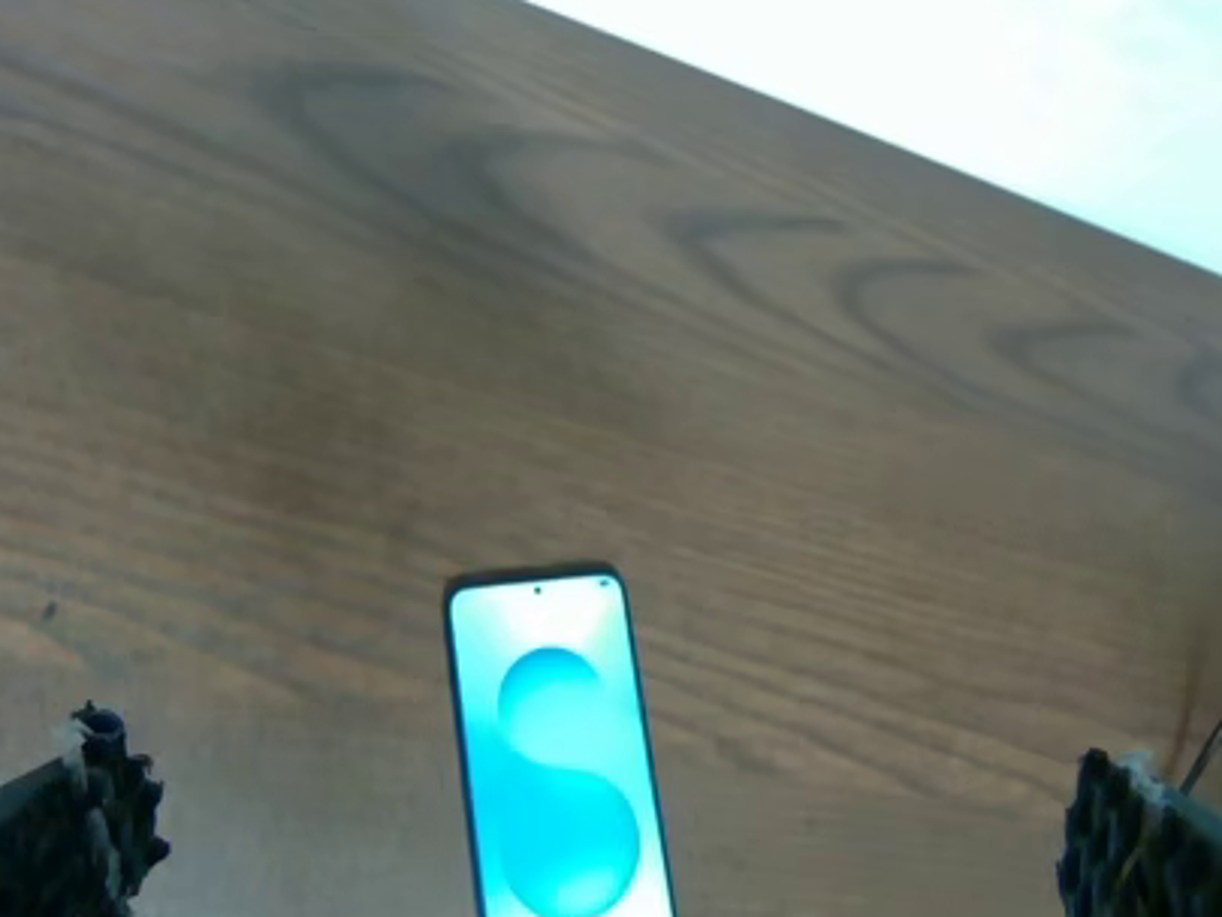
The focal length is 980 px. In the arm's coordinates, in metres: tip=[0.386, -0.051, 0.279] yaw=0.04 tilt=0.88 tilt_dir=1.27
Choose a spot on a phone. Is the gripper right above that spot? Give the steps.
Phone: pixel (556, 755)
Spot straight below the gripper: (306, 827)
Error right in the picture ≈ 0.089 m
Error up in the picture ≈ 0.027 m
Picture right, in the arm's axes = (cos(yaw), sin(yaw)) = (cos(0.04), sin(0.04)) = (0.999, 0.040)
Picture up, in the arm's axes = (-sin(yaw), cos(yaw)) = (-0.040, 0.999)
Move = error right · picture right + error up · picture up = 0.089 · (0.999, 0.040) + 0.027 · (-0.040, 0.999) = (0.088, 0.031) m
Goal = tip + move = (0.386, -0.051) + (0.088, 0.031) = (0.474, -0.020) m
Distance to move = √(0.088² + 0.031²) = 0.093 m
Lined up (within 0.02 m)? 0.093 ≥ 0.02, so no
